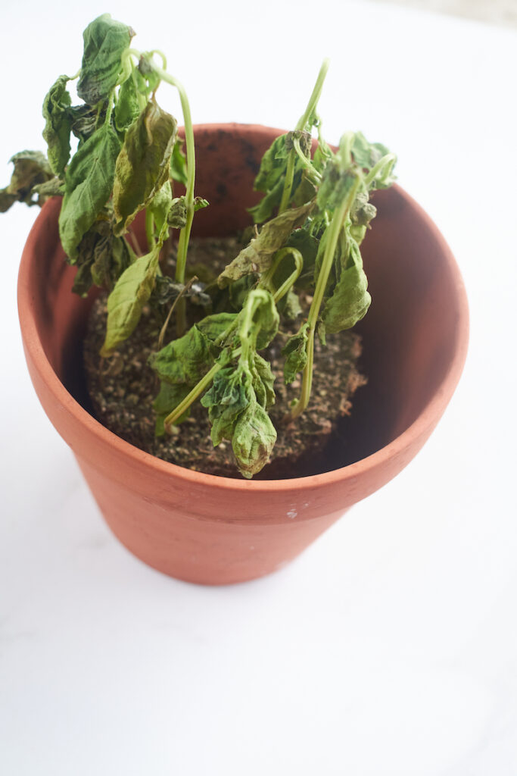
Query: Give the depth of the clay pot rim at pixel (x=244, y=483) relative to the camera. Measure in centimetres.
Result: 32.4 centimetres.
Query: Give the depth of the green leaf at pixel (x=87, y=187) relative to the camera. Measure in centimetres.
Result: 32.8 centimetres.
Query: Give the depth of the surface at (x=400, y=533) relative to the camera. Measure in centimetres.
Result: 48.6 centimetres.
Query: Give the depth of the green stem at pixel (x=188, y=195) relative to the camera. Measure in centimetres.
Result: 33.3 centimetres.
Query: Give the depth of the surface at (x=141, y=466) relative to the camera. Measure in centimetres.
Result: 32.6 centimetres.
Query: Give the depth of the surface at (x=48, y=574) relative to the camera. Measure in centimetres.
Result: 45.1 centimetres.
